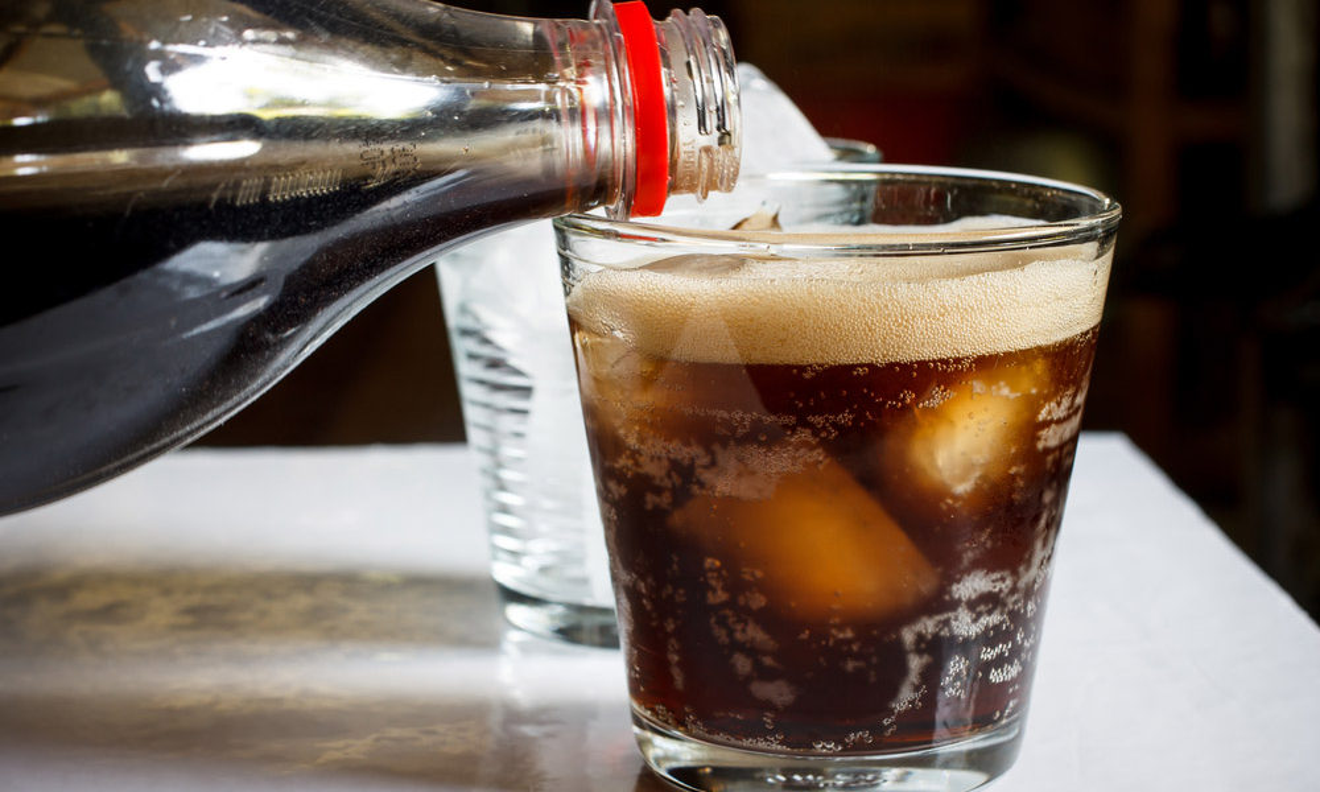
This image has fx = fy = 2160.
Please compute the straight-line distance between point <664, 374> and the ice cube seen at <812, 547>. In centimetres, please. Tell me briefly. About 3.4 cm apart.
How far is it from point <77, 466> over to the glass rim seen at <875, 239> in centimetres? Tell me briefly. About 13.4 cm, straight-line.
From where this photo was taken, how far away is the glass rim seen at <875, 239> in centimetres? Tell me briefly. Estimated at 31.4 cm.
